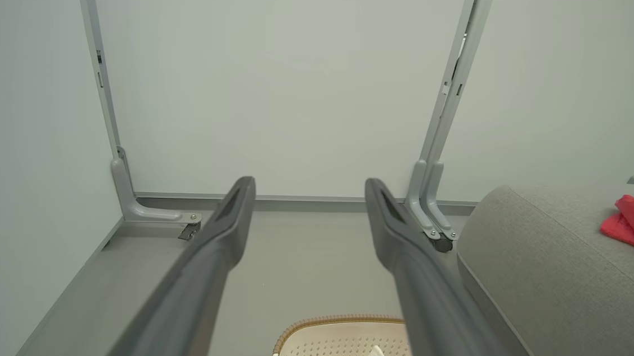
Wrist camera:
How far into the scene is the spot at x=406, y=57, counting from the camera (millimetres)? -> 785 millimetres
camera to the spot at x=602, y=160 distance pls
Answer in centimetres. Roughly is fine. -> 108 centimetres
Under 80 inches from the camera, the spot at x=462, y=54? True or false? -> true
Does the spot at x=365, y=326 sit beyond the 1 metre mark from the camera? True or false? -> false
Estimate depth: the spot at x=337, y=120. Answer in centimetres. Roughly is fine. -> 84 centimetres
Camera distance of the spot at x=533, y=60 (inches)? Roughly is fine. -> 33 inches
